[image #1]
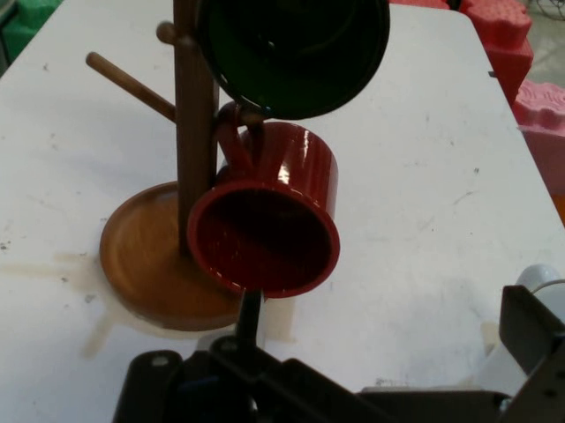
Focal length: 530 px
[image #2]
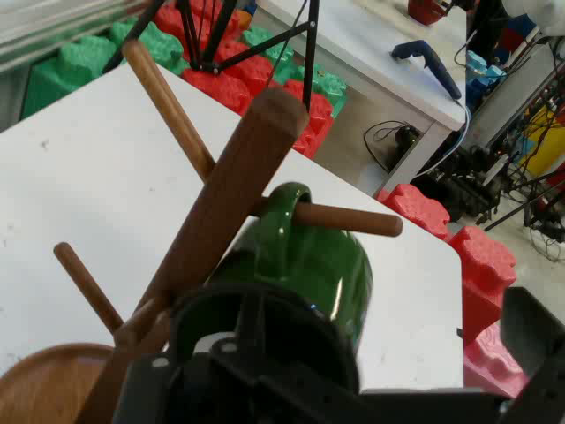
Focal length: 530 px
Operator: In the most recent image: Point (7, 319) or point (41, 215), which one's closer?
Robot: point (7, 319)
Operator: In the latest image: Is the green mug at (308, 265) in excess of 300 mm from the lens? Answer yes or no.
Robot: no
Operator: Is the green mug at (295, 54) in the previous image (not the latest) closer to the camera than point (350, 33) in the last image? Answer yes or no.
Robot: yes
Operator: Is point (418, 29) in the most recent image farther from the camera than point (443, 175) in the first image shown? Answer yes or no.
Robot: yes
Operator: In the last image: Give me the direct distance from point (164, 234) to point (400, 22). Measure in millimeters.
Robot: 1449 mm
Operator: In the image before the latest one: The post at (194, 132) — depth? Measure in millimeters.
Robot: 331 mm
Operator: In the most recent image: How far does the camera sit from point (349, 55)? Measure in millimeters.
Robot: 1318 mm
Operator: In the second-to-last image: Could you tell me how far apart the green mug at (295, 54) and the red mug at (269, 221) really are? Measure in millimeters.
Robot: 149 mm
